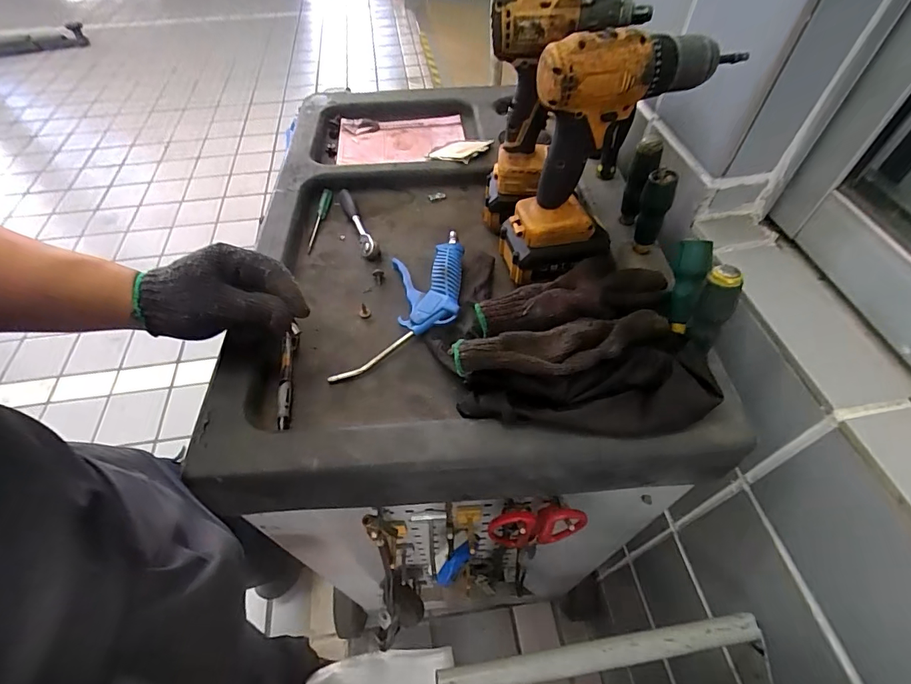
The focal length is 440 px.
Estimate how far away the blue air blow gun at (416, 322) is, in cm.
48.7
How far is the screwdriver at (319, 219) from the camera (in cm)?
58.4
